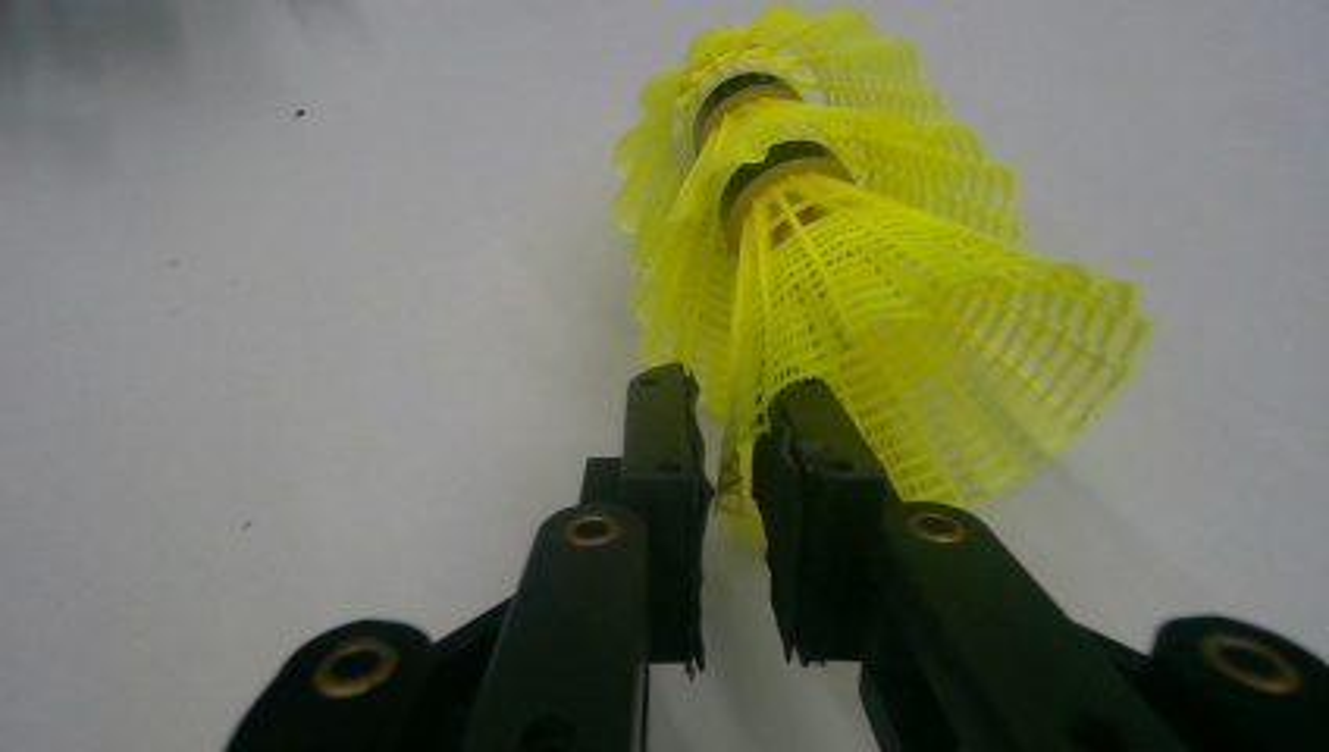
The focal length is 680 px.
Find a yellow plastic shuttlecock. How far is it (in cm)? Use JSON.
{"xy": [866, 286], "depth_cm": 9.4}
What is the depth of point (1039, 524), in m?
0.128
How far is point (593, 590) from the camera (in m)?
0.061
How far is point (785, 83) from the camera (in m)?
0.138
